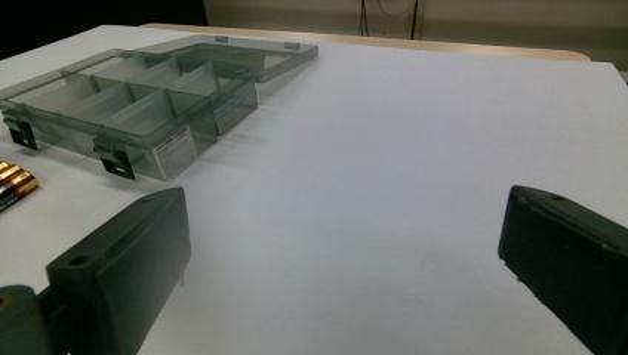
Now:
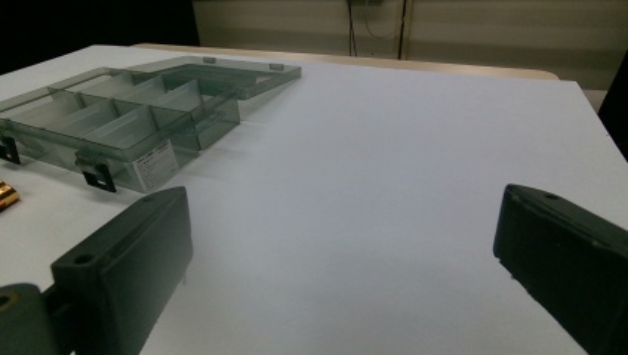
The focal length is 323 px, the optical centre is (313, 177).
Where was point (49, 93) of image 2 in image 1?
[62, 77]
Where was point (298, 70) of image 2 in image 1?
[315, 49]
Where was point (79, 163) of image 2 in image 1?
[97, 149]
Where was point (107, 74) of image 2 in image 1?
[119, 56]
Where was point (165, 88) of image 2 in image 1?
[179, 70]
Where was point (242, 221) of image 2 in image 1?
[266, 211]
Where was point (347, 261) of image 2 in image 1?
[377, 254]
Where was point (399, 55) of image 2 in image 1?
[412, 34]
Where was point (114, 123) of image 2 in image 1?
[131, 108]
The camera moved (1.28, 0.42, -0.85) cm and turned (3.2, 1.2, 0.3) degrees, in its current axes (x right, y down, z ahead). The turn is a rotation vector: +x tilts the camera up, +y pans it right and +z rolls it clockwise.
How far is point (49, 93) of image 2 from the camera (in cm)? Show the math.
In image 1: (62, 77)
Lens distortion: small
Without the rotation = (62, 77) rotated by (-3.2, -1.2, -0.3) degrees = (55, 96)
Shift in x = 55 - 49 = 6 px, too small to triangulate
Depth by eye ~ 32.8 cm
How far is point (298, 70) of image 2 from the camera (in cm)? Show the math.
In image 1: (315, 49)
Lens distortion: small
Without the rotation = (315, 49) rotated by (-3.2, -1.2, -0.3) degrees = (308, 69)
Shift in x = 308 - 298 = 10 px
Pixels from centre = 308 - 313 = -5 px
Depth = (focal length * move right - pixels from centre * move ahead) / shift = (323 * 1.28 - (-5) * (-0.85)) / 10 = (413.44 - 4.25) / 10 = 409.19 / 10 = 40.9 cm
